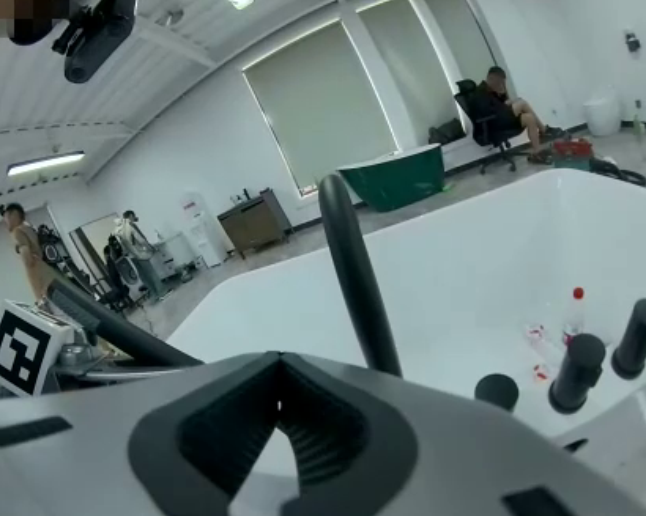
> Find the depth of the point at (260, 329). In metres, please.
0.99 metres
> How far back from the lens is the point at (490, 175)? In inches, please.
99 inches
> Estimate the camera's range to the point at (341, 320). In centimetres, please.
94 centimetres
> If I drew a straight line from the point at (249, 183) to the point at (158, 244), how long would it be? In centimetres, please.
199 centimetres
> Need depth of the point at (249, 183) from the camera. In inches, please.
135 inches
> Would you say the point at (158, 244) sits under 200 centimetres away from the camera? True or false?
false
